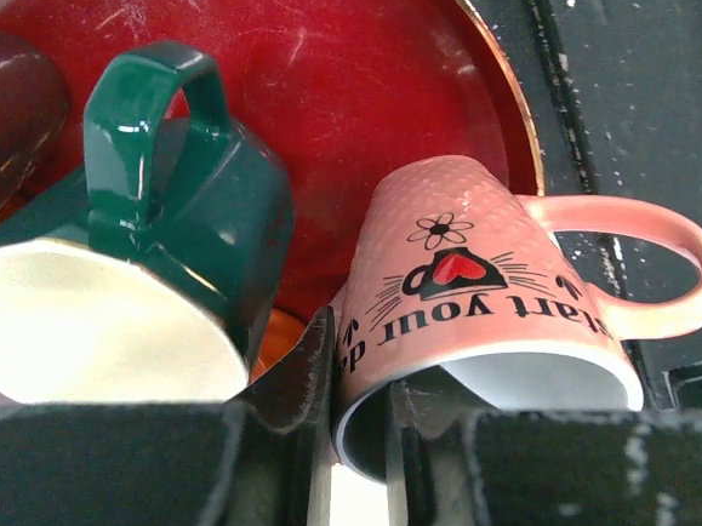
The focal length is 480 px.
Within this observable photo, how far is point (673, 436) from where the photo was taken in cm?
3.2

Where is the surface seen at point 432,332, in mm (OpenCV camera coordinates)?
(16, 13, 90)

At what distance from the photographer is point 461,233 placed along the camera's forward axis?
0.11 meters

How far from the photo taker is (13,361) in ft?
0.48

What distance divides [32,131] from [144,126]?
0.365ft

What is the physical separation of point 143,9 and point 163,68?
95 mm

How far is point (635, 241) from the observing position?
225 mm

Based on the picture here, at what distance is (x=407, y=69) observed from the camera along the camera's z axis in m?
0.18

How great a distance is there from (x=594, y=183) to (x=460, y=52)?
0.09 meters

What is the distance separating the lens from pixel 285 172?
0.20m

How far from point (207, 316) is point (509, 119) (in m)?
0.13

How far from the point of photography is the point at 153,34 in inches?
7.36

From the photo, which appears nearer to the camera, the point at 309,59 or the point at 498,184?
the point at 498,184

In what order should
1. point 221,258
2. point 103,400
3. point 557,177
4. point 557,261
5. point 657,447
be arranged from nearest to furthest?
1. point 657,447
2. point 557,261
3. point 221,258
4. point 103,400
5. point 557,177

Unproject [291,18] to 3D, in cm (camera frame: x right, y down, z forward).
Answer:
(-2.2, -9.2, 17.7)

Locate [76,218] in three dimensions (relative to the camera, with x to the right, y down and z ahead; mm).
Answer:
(-66, -11, 116)

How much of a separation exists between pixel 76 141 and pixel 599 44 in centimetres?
22.5

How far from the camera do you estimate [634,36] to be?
6.63 inches

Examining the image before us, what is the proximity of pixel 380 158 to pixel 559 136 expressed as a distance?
0.08 meters

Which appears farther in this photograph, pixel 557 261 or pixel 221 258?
pixel 221 258

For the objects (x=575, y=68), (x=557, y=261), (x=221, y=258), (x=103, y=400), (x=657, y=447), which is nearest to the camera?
(x=657, y=447)

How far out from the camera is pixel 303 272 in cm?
25.8
